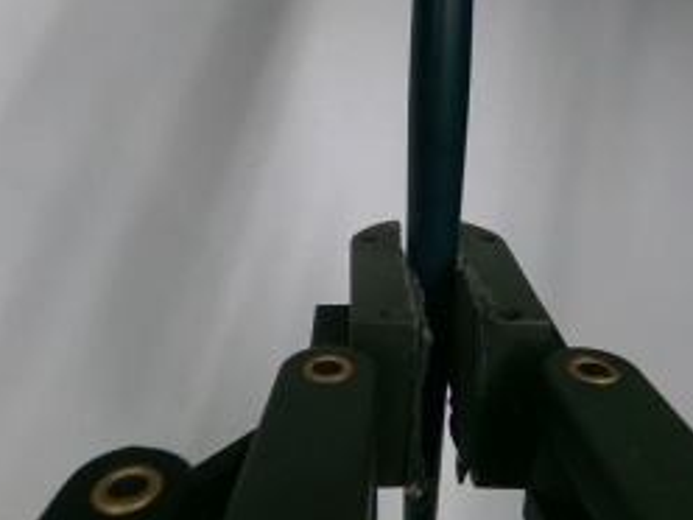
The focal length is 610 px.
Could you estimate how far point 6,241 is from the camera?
190mm

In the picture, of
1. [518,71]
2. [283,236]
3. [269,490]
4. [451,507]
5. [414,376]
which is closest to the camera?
[269,490]

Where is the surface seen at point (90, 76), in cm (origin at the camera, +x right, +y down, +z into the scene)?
(-9.0, -6.5, 21.4)

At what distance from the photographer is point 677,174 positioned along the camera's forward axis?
0.200 metres

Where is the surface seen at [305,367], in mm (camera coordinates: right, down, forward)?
(-5, 13, 73)

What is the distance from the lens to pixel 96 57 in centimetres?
21.7

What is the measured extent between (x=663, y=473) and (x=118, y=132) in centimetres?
19.3

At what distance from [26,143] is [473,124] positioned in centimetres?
15.1

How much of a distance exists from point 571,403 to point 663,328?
133 millimetres

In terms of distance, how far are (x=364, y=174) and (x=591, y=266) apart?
3.06 inches

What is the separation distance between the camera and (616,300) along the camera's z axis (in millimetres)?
183

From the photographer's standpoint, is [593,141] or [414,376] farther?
[593,141]

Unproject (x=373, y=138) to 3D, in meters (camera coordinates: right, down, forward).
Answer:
(0.009, -0.041, 0.205)

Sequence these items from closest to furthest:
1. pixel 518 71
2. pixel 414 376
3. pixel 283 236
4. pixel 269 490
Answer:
pixel 269 490, pixel 414 376, pixel 283 236, pixel 518 71

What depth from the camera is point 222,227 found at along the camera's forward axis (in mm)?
192

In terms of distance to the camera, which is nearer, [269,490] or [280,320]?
[269,490]

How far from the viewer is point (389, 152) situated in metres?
0.203

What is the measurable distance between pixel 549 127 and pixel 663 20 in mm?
73

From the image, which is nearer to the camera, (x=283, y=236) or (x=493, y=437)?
(x=493, y=437)

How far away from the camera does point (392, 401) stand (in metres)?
0.081

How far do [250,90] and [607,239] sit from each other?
0.131 metres

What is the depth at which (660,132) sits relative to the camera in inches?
8.14

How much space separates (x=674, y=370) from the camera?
0.174m
